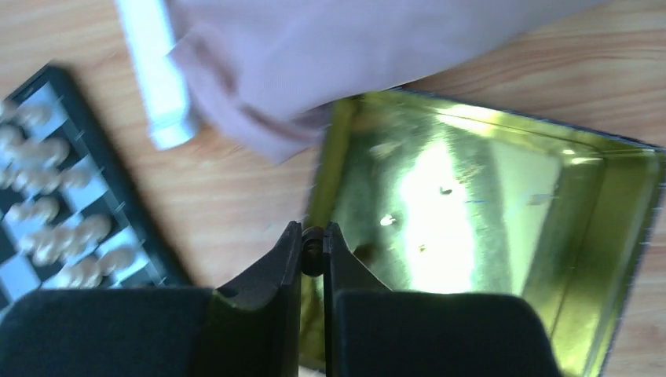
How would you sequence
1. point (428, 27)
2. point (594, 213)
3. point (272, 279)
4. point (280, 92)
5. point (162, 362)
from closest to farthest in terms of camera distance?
point (162, 362) → point (272, 279) → point (428, 27) → point (280, 92) → point (594, 213)

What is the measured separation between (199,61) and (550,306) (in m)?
0.280

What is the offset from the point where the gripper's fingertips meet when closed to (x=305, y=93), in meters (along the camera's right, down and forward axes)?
(-0.006, -0.067, 0.021)

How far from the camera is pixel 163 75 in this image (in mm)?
234

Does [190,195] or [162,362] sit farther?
[190,195]

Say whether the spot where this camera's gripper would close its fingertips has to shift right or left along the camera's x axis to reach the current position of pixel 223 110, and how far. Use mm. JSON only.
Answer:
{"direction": "left", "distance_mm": 62}

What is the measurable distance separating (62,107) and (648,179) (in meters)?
0.381

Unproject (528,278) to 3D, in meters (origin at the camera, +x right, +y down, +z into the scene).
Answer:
(0.132, 0.061, 0.222)

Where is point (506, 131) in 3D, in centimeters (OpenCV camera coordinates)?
(11.5, -3.6, 21.8)

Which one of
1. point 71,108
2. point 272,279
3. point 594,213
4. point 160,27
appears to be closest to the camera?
point 272,279

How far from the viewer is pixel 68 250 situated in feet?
0.834

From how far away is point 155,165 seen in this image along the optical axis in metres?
0.264

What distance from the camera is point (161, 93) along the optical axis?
23.5 centimetres

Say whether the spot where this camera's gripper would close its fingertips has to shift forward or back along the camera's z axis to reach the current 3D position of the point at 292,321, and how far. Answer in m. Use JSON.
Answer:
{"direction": "back", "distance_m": 0.078}

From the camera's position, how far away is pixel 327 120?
19.7cm

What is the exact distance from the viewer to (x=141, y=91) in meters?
0.262

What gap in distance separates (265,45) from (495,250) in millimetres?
191

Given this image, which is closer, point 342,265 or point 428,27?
point 342,265

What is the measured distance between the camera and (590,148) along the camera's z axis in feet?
0.674

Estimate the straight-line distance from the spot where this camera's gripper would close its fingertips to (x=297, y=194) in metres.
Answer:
0.101

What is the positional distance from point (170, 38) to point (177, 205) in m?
0.122

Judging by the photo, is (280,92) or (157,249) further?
(157,249)

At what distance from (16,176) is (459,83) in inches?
13.01

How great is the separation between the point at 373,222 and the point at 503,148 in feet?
0.324

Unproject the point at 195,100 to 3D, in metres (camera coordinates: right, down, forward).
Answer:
(-0.094, -0.061, 0.237)

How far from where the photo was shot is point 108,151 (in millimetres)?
256

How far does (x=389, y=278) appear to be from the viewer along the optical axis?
0.238m
